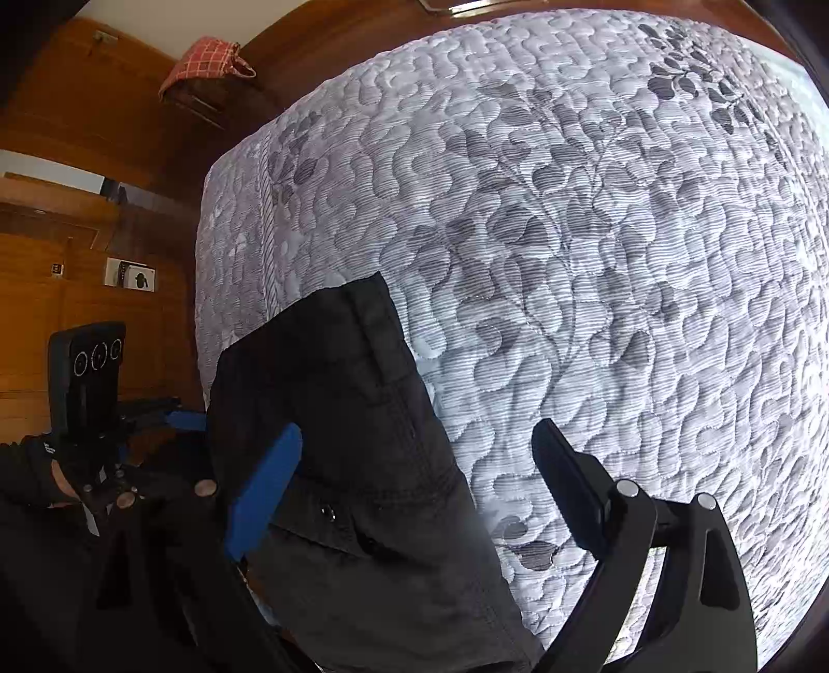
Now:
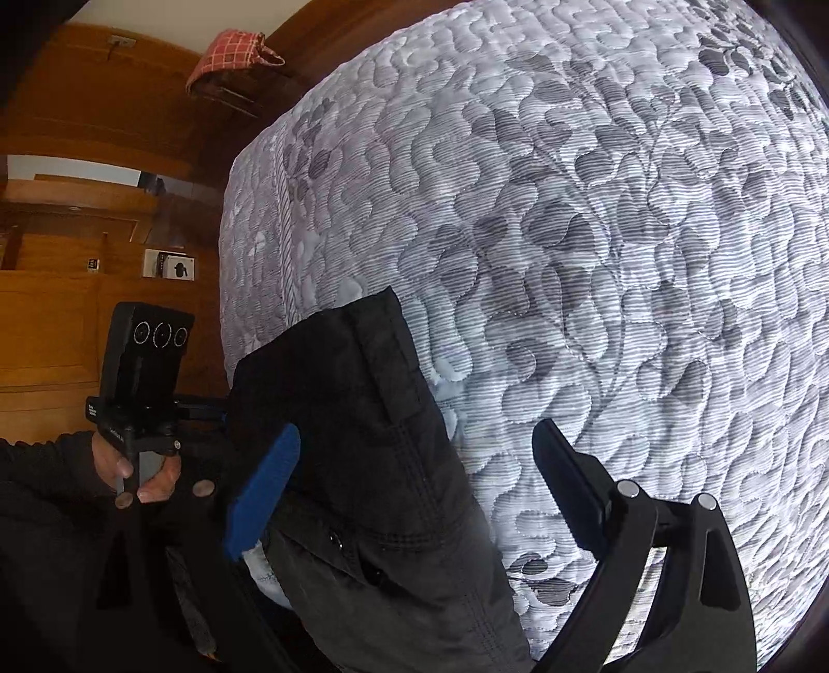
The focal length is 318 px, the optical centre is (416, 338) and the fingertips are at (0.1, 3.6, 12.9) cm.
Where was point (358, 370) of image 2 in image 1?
[355, 339]
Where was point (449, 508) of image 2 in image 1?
[437, 464]
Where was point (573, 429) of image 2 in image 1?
[538, 393]
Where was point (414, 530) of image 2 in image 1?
[407, 485]
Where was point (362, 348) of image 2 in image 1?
[359, 319]
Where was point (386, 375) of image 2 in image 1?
[379, 341]
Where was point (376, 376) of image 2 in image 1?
[372, 342]
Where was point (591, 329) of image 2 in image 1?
[547, 308]
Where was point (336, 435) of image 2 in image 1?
[329, 401]
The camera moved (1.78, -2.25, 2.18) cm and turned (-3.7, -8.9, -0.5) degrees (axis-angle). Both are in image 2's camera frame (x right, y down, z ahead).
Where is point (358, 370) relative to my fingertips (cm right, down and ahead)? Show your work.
Same point in image 1: (355, 339)
Lens distortion: small
With the camera's turn undone = (355, 339) rotated by (3.7, 8.9, 0.5) degrees = (405, 318)
Parallax in y = 318 − 370 = -52 px
Pixels from centre = 318 − 338 = -20 px
Depth = (focal length × move down − pixels from centre × move ahead) / parallax = (318 × (-2.25) − (-20) × 2.18) / (-52) = (-715.5 − (-43.6)) / (-52) = -671.9 / (-52) = 12.9 cm
Right of the camera = (x − centre x) × depth / focal length = (358 − 416) × 12.9 / 318 = -2.4 cm
Down from the camera = (y − centre y) × depth / focal length = (370 − 338) × 12.9 / 318 = 1.3 cm
From the fingertips = (right, down, depth) − fingertips = (-2.4, 1.3, 12.9) − (0.1, 3.6, 12.9) = (-2.5, -2.3, 0.0) cm
Between the fingers? no
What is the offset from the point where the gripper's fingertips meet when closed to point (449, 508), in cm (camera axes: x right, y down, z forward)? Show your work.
Same point in image 1: (437, 464)
Lens distortion: too large to triangulate
Depth by eye ≈ 11.7 cm
Right of the camera ≈ 1.4 cm
Down from the camera ≈ 7.0 cm
From the fingertips = (right, down, depth) − fingertips = (1.4, 7.0, 11.7) − (0.1, 3.6, 12.9) = (1.3, 3.4, -1.2) cm
Between the fingers? no
